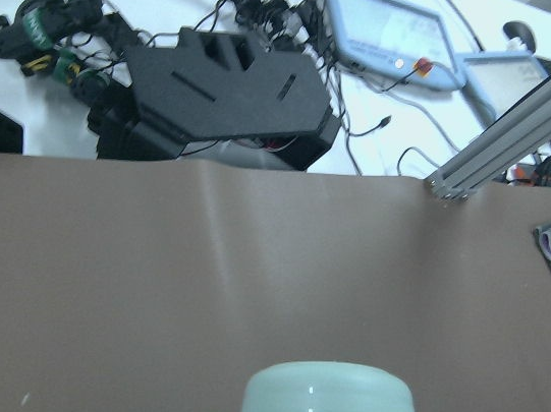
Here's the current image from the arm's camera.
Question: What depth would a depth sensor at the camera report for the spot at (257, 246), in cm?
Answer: Around 47.5 cm.

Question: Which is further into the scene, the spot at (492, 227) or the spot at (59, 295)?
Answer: The spot at (492, 227).

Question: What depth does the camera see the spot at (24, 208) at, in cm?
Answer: Around 40.0 cm.

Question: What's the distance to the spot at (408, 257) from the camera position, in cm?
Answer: Around 55.4 cm.

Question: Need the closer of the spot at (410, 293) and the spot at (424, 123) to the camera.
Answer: The spot at (410, 293).

